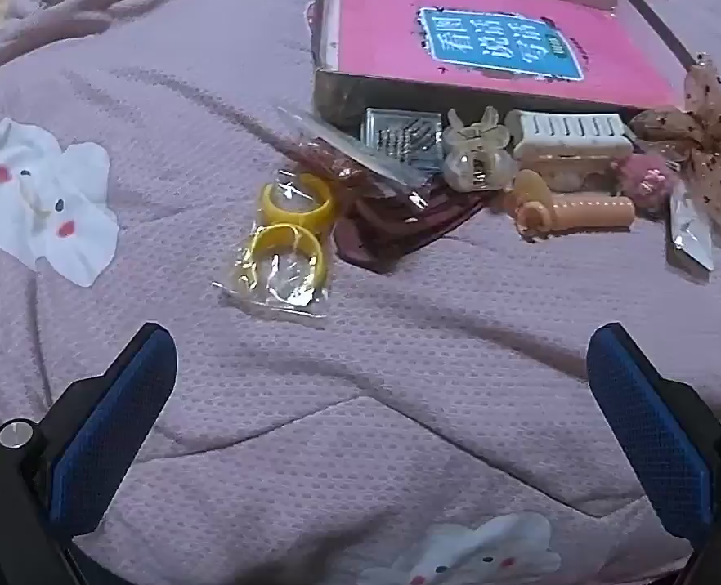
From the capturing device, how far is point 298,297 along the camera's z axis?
0.748 feet

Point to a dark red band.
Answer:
[395, 228]

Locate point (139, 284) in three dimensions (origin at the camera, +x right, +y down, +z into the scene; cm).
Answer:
(-10.5, 0.0, 22.6)

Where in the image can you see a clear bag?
(288,244)

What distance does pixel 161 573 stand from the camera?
0.182m

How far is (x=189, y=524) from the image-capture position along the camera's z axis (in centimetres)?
18.8

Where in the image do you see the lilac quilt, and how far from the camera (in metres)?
(182, 81), 0.285 metres

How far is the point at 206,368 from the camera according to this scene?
0.211 metres

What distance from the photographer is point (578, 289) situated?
0.242 m

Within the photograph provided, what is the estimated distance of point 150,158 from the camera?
0.840 feet

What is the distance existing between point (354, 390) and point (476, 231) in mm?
108

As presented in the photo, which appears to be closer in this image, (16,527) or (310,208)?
(16,527)

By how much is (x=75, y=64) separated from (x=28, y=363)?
22.6cm

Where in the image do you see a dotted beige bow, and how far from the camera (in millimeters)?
[718, 138], 253 millimeters

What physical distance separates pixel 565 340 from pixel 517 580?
0.137m

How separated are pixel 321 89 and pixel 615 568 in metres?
0.330

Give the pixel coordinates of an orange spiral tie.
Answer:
(575,212)

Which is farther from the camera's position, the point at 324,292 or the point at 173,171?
the point at 173,171

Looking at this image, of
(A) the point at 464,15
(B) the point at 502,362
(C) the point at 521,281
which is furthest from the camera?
(A) the point at 464,15

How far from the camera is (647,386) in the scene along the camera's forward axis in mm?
86

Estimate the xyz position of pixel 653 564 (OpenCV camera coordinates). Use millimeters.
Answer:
(179, 185, 248)

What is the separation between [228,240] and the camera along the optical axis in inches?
9.40
